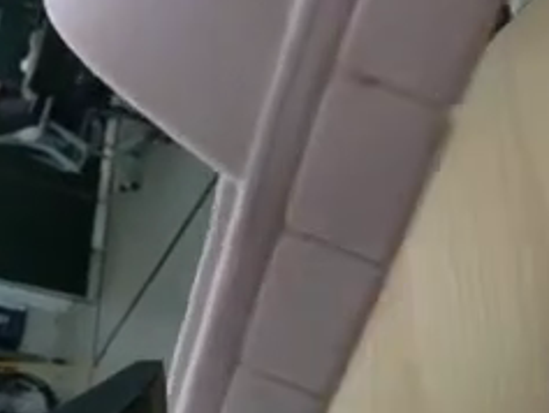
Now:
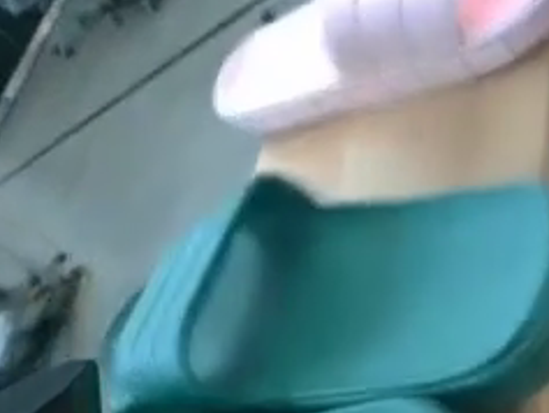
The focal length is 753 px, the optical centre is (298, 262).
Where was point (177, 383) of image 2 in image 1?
out of view
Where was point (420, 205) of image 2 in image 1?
out of view
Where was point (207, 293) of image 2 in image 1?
out of view
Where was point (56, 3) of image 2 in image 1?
[107, 147]
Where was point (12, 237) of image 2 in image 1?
hidden
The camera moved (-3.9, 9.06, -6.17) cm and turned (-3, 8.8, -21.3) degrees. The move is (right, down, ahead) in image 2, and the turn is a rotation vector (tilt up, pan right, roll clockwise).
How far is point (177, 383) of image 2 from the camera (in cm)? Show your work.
Match in image 1: out of view, so can't triangulate
Depth ≈ 29.7 cm
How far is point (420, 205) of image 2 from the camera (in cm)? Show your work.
Match in image 1: out of view, so can't triangulate
Depth ≈ 29.3 cm
